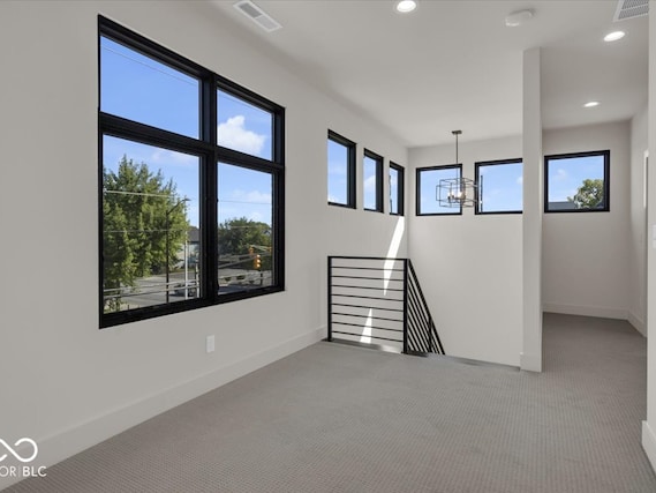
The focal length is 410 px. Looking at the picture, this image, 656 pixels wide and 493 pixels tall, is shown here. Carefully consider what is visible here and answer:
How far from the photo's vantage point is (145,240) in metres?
2.67

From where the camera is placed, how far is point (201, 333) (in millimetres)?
2999

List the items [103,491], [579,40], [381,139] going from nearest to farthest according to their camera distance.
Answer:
[103,491] → [579,40] → [381,139]

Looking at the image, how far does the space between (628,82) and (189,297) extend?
4.83 meters

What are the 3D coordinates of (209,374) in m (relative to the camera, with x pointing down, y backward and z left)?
(0.95, -3.02, 0.89)

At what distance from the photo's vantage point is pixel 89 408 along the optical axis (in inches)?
88.6

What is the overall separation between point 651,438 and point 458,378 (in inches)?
53.9

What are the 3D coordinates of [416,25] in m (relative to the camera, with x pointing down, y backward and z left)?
(-1.69, -3.13, -0.68)

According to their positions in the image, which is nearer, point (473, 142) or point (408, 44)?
point (408, 44)

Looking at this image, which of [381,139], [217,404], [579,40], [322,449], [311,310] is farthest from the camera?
[381,139]

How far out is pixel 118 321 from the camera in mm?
2440

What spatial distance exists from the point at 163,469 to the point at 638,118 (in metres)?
6.36

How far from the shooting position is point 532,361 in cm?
347

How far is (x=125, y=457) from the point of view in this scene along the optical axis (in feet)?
6.93

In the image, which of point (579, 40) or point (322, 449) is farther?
point (579, 40)

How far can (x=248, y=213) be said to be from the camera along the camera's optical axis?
3601 millimetres

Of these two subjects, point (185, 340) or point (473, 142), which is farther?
point (473, 142)

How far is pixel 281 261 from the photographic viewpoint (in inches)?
155

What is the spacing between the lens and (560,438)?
232 centimetres

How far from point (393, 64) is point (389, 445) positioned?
3221 millimetres

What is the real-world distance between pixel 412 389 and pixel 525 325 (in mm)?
1233

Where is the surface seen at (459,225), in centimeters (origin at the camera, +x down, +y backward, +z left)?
(-35, -691, -223)

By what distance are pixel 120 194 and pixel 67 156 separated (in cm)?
41
